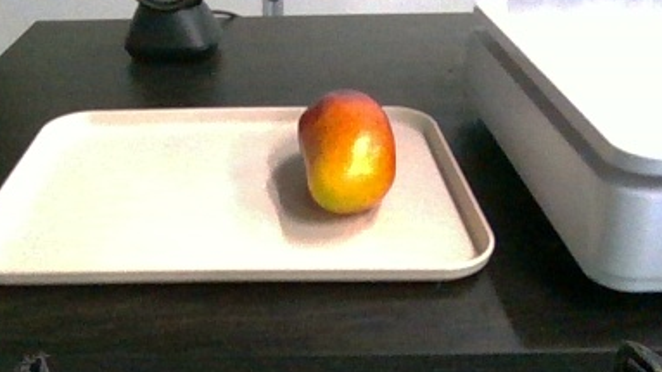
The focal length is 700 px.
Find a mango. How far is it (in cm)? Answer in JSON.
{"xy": [344, 134], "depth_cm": 41.8}
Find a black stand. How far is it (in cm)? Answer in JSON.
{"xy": [184, 35], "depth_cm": 69.2}
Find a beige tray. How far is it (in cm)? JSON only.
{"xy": [137, 194], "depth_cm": 46.4}
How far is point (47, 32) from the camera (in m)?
0.794
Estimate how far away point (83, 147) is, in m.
0.528
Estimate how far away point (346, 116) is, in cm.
42.8
